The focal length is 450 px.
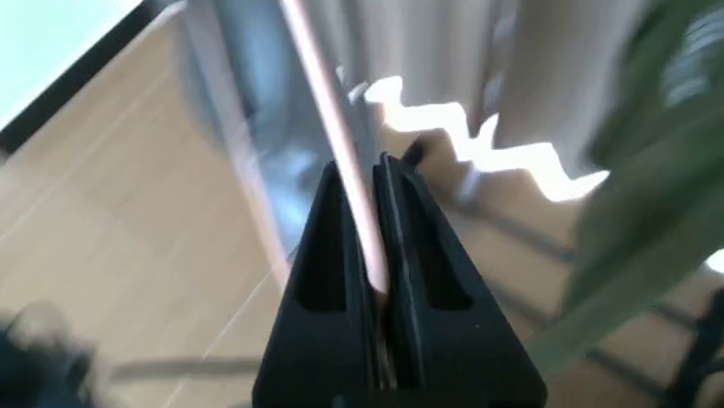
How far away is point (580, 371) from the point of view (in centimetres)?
94.7

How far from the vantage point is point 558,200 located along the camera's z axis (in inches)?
43.05

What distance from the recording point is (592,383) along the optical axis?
0.930 m

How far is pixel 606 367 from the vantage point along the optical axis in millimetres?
941

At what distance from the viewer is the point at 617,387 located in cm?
92.3

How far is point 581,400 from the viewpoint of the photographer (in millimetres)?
921

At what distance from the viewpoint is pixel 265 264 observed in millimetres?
1202

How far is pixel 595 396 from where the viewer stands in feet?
3.022

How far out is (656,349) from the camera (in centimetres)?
94.8
